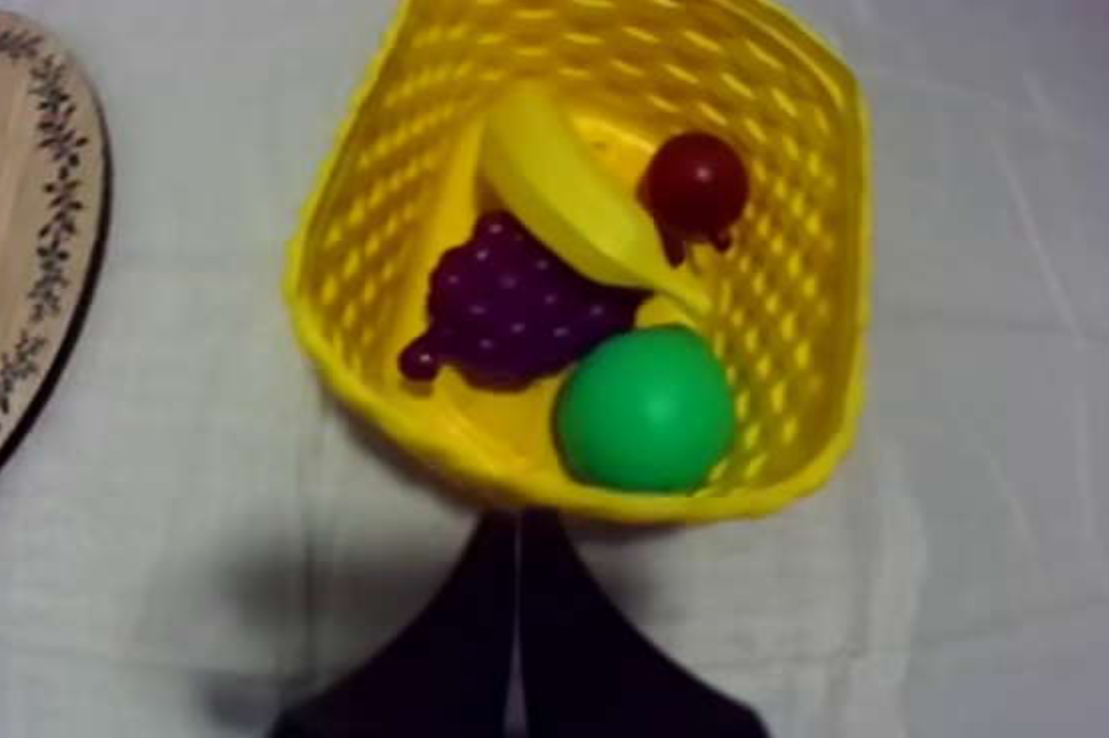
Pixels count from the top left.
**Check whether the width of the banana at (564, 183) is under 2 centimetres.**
no

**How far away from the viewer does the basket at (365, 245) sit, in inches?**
10.3 inches

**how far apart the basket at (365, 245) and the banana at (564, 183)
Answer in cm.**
7.1 centimetres

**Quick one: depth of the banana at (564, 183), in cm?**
26.2 centimetres

